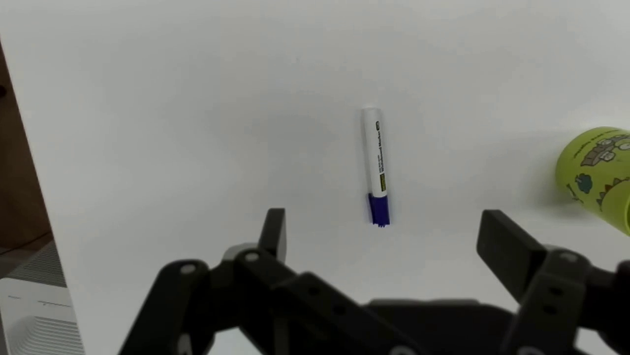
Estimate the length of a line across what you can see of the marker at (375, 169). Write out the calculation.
Physical size ≈ 13.3 cm
Edge pixels: (371, 108), (379, 226)
Apparent size = √((379 − 371)² + (226 − 108)²) = 118 px
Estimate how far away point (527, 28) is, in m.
0.34
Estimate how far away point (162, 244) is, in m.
0.44
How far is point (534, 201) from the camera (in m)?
0.41
